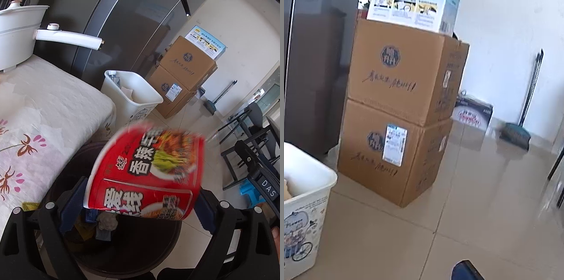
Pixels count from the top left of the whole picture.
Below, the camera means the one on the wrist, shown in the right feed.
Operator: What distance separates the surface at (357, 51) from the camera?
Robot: 94.7cm.
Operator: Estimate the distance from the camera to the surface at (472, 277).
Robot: 9.6cm.
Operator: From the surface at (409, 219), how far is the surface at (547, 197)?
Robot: 96.6cm.
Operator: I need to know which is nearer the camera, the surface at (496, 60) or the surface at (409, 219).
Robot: The surface at (409, 219).
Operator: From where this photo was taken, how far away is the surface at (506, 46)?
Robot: 235.7cm.
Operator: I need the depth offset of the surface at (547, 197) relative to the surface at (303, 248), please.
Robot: 97.3cm.
